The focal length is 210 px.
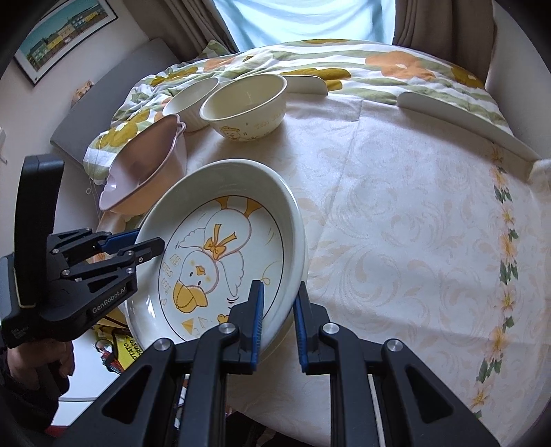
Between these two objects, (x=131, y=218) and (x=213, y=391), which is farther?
(x=131, y=218)

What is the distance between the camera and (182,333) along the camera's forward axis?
0.485 feet

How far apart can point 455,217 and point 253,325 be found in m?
0.201

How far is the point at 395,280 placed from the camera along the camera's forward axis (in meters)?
0.148

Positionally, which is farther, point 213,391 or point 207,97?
point 207,97

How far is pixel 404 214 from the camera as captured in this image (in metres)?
0.166

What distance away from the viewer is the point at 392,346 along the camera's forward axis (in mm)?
63

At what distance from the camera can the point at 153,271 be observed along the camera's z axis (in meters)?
0.179

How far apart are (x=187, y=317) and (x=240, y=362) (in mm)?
108

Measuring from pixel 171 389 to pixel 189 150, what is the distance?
0.313 meters

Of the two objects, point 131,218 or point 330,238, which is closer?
point 330,238

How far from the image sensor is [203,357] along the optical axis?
6.0cm

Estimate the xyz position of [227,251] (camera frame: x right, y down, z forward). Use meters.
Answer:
(-0.038, 0.014, 0.159)

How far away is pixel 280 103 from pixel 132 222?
0.260 meters

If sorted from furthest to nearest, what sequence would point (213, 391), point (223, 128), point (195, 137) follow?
point (195, 137) > point (223, 128) > point (213, 391)

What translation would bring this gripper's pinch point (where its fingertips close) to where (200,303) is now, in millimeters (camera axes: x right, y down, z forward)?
(-60, 18, 22)

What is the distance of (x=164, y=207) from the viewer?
0.612ft

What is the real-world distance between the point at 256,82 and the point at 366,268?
27.1 cm

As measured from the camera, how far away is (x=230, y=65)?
80.9cm

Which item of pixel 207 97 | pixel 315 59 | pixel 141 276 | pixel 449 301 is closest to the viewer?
pixel 449 301

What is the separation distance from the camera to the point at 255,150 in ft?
0.800

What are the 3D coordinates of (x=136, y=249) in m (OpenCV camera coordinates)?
(-0.121, 0.014, 0.155)

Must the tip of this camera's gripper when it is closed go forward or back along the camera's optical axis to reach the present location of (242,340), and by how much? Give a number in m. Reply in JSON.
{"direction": "back", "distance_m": 0.055}

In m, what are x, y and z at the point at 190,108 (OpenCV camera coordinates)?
(-0.126, -0.186, 0.253)

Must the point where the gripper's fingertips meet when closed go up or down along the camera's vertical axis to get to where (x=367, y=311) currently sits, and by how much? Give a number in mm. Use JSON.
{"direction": "down", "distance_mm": 23}

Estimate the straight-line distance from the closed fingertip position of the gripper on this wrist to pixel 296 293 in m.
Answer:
0.032

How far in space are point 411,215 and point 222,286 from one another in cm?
17.2
